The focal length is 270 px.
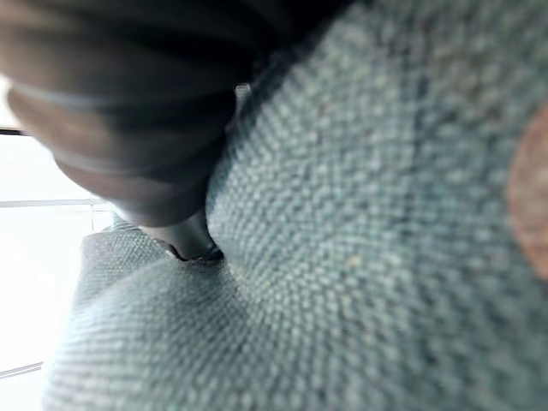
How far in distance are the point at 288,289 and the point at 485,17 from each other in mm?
59

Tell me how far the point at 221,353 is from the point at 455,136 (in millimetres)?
65

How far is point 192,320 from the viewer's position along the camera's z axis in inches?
2.76

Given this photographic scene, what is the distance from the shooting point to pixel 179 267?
9.0cm

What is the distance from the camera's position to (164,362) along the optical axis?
63mm

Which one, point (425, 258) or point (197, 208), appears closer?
point (425, 258)

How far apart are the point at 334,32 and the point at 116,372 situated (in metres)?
0.087

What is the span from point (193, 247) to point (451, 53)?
0.079m

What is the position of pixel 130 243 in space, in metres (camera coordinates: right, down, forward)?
(-0.050, 0.009, 0.102)

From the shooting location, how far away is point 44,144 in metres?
0.060

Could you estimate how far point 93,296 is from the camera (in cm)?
9.3

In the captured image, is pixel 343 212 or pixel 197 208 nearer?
pixel 343 212

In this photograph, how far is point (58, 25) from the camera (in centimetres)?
3.8

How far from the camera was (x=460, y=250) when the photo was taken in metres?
0.050

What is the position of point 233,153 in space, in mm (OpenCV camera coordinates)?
(-7, -15, 61)

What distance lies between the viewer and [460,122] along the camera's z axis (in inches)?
1.93

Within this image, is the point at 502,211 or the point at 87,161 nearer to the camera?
the point at 502,211

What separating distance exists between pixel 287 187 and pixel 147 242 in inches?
2.56

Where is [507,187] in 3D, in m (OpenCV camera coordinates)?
(0.035, -0.005, 0.038)

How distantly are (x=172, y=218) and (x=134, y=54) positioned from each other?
0.043 m

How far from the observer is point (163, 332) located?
6.9 centimetres
